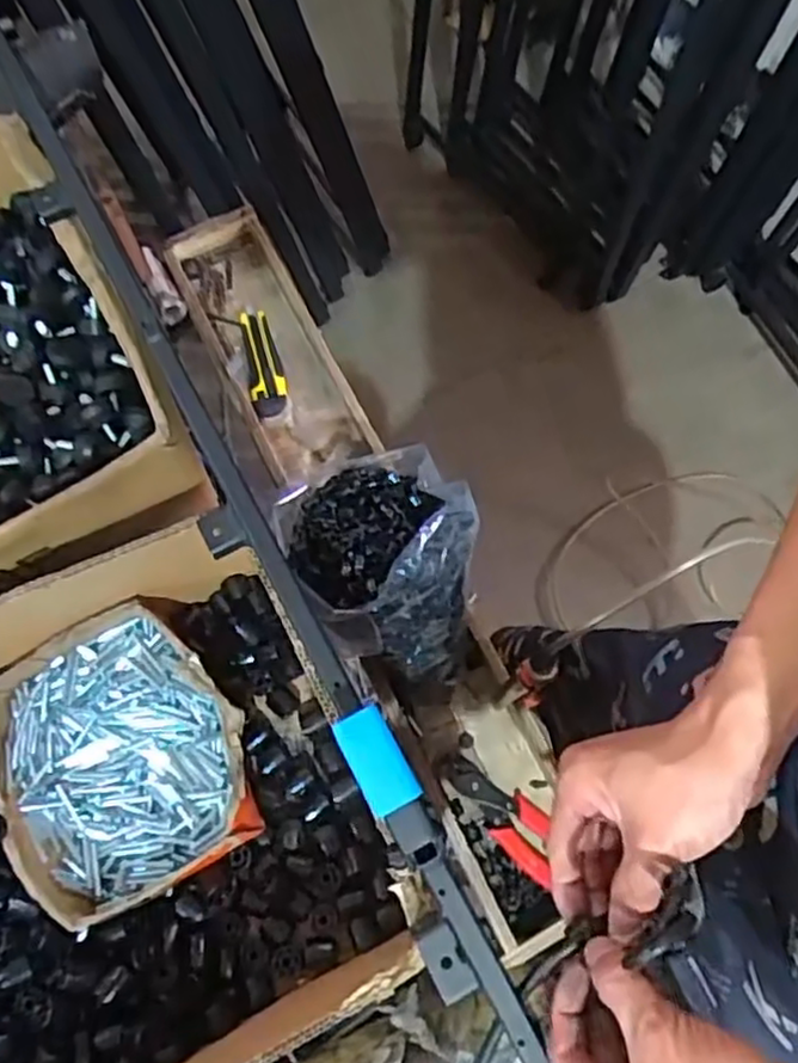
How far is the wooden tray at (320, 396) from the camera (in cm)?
90.1
